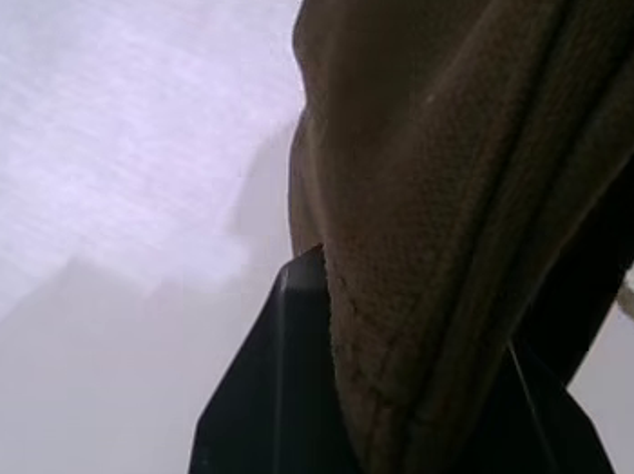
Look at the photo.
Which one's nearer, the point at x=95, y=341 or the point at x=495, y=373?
The point at x=495, y=373 is in front.
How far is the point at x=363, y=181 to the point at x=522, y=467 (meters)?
I get 0.031 meters.
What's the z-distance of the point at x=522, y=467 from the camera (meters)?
Looks like 0.062 meters.
